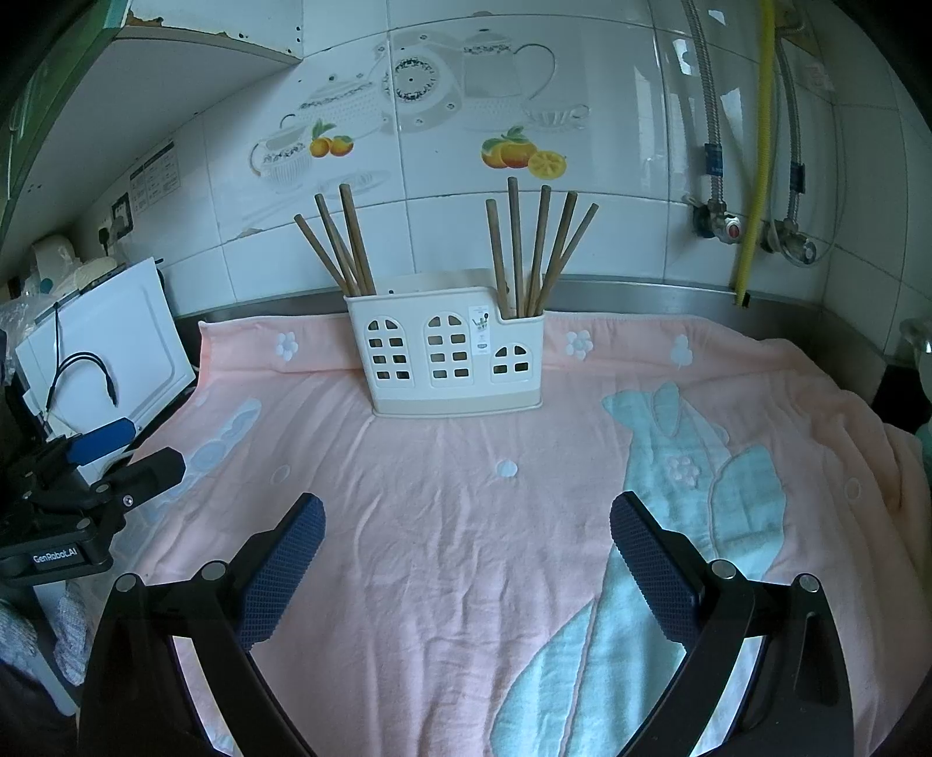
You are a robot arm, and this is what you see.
Question: Going from the white utensil holder at (438,350) to the pink cloth at (448,569), what are the camera-frame left/right, up/down and forward/back distances? I need it in centimeters. Positive means right and down and forward.
Answer: [1.4, 17.0, -11.1]

Question: Is the width of the white utensil holder at (438,350) over 10 cm? Write 1 for yes and 0 for no.
Answer: 1

